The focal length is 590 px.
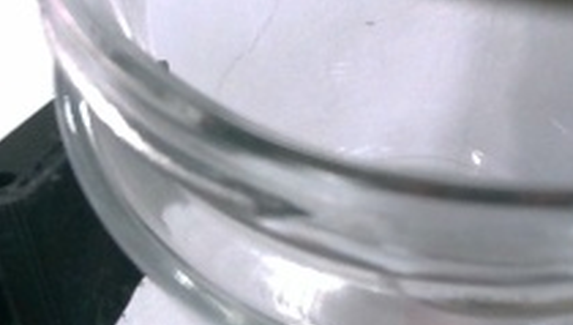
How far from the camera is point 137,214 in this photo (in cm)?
7.9

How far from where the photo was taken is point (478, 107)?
0.19 m

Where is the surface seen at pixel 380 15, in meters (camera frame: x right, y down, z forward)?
(0.036, -0.056, 0.219)

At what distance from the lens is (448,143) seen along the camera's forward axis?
0.19m

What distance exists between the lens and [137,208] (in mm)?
79

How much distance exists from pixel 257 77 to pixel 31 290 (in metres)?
0.14

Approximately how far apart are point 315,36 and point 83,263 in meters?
0.15

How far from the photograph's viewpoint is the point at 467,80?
7.81 inches

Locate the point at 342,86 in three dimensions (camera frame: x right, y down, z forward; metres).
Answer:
(0.020, -0.027, 0.207)

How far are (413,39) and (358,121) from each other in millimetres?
41

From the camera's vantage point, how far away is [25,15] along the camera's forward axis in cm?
25.0

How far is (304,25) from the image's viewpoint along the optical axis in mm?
222

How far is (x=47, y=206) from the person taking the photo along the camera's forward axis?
3.05 inches

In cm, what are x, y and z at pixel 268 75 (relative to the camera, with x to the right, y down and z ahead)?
(-0.5, -3.1, 21.4)

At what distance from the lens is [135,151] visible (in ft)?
0.26

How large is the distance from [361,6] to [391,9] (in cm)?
1.1
